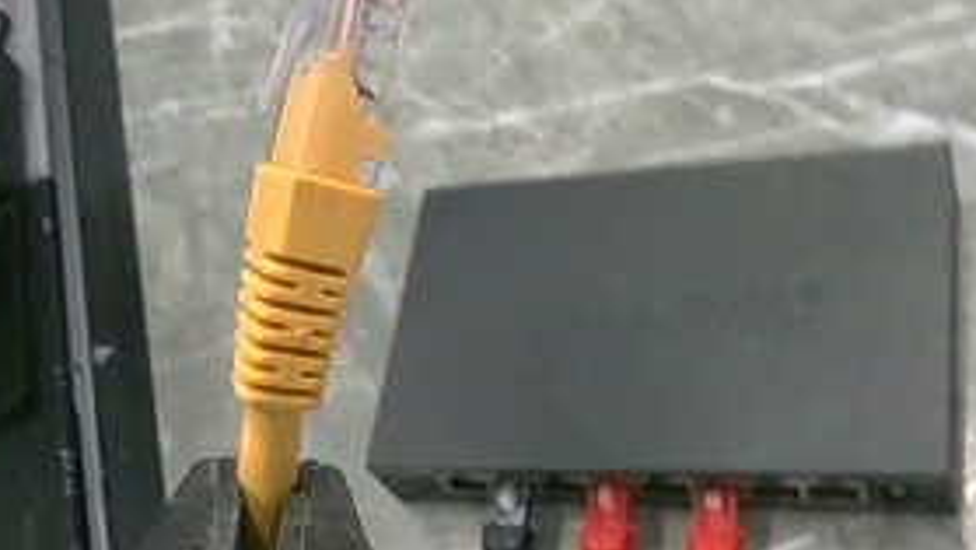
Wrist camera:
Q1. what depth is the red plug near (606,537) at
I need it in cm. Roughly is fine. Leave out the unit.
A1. 37

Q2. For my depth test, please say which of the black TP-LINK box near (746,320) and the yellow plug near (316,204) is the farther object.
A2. black TP-LINK box

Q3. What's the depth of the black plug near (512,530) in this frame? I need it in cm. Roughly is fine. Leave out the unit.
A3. 39

